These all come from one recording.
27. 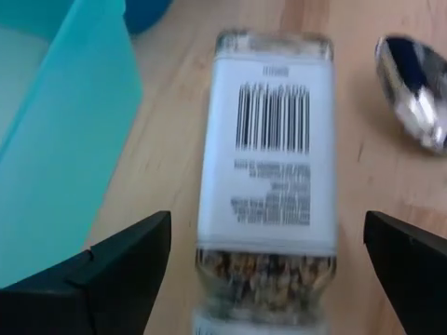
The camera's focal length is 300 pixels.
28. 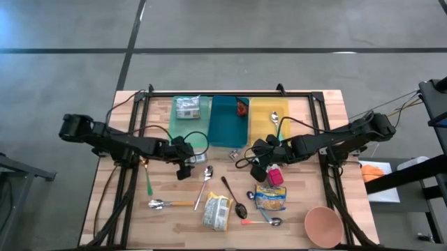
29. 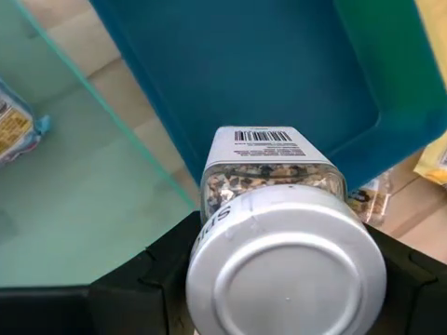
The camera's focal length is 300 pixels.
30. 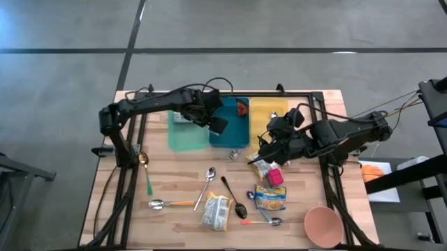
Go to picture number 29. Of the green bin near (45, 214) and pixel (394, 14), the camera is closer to pixel (394, 14).
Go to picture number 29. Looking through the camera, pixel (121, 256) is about 0.247m away.
